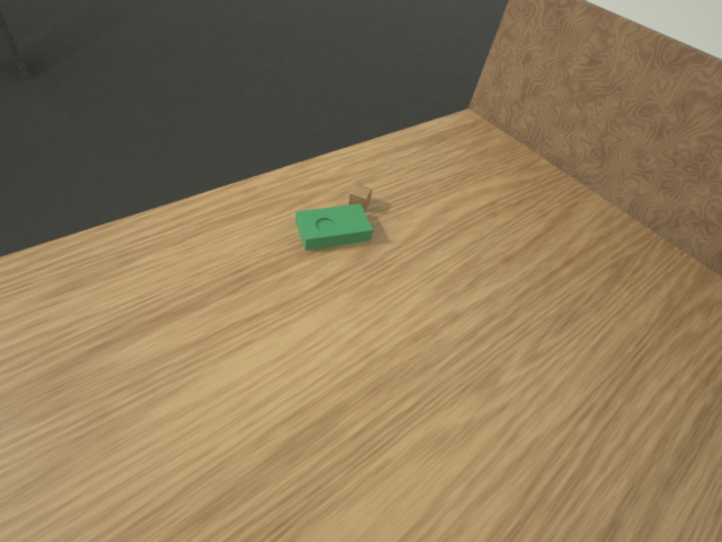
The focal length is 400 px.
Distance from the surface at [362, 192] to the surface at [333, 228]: 9 centimetres
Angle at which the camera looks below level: 49°
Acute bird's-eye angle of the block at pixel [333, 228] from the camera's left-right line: 19°
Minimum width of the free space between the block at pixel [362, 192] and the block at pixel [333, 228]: 1 centimetre
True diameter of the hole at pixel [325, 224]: 3 centimetres
